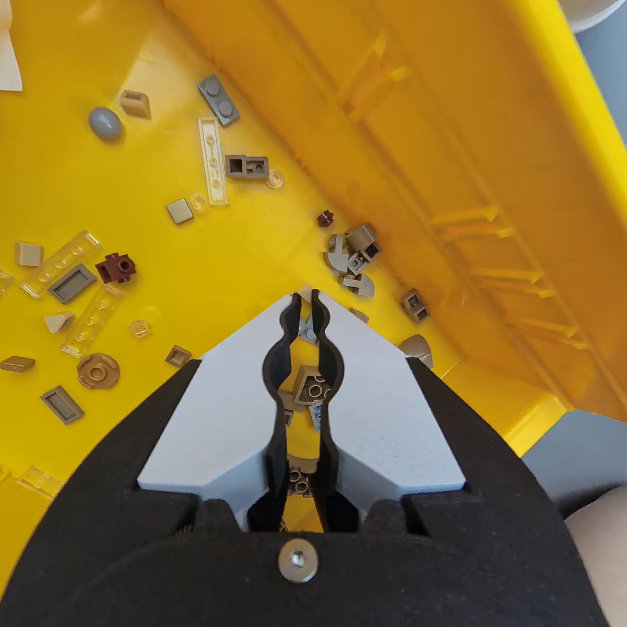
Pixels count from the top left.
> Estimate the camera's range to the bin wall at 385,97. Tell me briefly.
Roughly 86 mm.
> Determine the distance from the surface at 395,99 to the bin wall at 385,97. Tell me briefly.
They're about 3 mm apart.
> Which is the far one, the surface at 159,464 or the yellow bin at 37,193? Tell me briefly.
The yellow bin at 37,193 is the more distant one.
